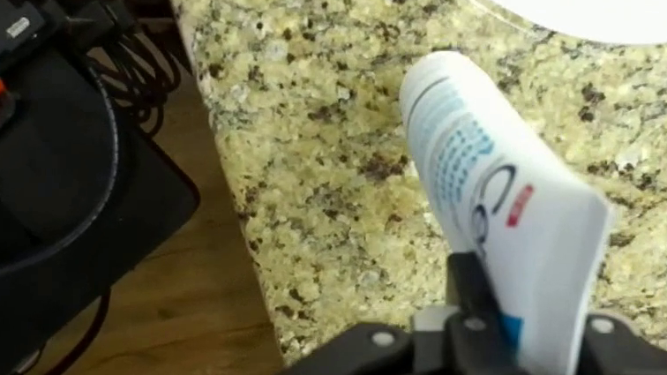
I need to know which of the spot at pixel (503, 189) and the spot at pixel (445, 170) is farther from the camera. The spot at pixel (445, 170)
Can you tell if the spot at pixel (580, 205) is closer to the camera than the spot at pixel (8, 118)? Yep
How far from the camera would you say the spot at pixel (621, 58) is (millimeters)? 335 millimetres
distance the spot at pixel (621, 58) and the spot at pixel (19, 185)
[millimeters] 437 millimetres
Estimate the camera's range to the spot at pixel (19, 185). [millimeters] 519 millimetres
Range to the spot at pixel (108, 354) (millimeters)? 1422 millimetres
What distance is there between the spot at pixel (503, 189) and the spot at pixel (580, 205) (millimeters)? 29 millimetres
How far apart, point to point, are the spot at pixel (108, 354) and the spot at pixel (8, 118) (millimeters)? 1044 millimetres
